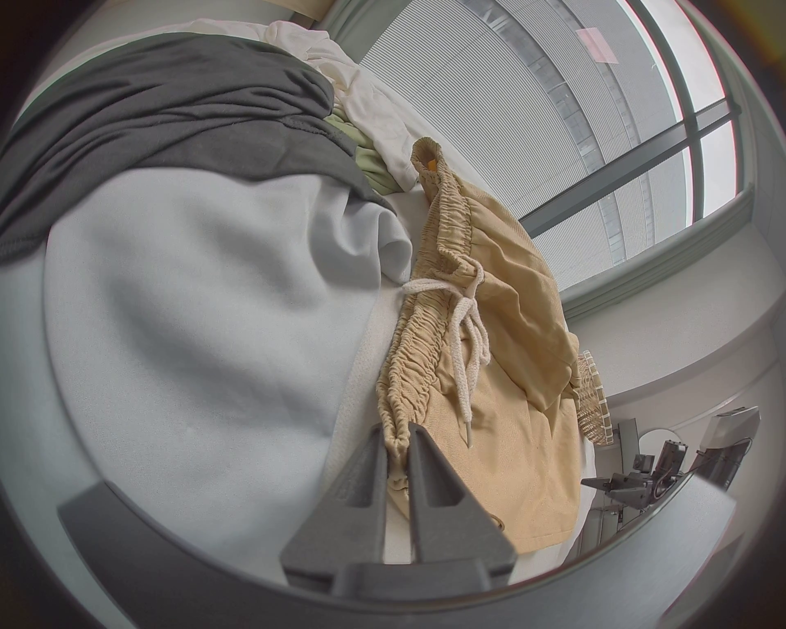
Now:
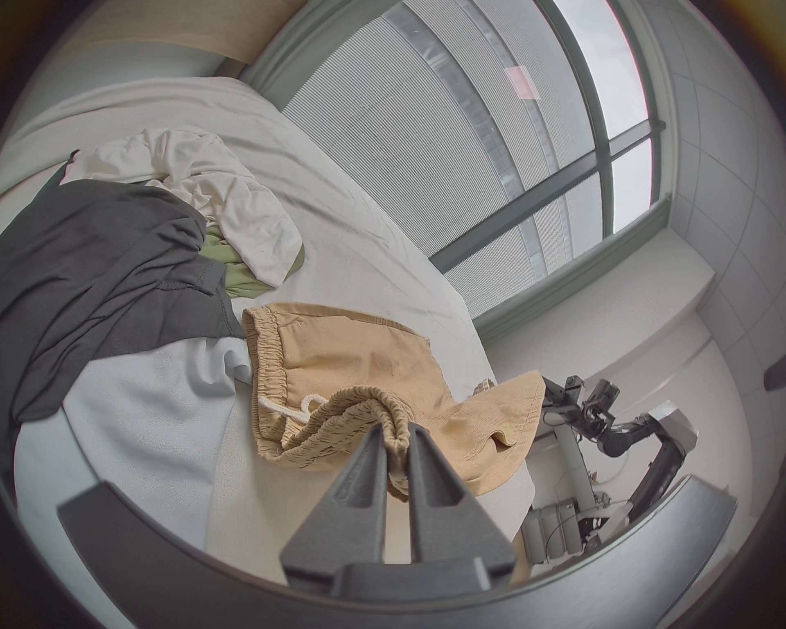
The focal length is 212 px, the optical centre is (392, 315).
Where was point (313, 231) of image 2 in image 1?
hidden
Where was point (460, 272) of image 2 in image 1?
[537, 245]
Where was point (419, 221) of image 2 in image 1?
[498, 186]
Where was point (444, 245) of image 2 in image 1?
[522, 215]
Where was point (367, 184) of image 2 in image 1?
[445, 142]
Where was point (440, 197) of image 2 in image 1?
[521, 161]
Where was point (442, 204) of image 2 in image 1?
[523, 170]
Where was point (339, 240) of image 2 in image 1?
hidden
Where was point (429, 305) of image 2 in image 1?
hidden
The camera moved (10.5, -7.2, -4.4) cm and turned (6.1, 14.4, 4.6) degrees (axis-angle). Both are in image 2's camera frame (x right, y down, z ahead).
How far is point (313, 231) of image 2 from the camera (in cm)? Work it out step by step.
In image 1: hidden, so can't triangulate
Estimated depth ≈ 40.0 cm
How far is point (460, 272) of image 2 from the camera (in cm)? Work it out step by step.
In image 1: (537, 245)
Lens distortion: too large to triangulate
Estimated depth ≈ 153.9 cm
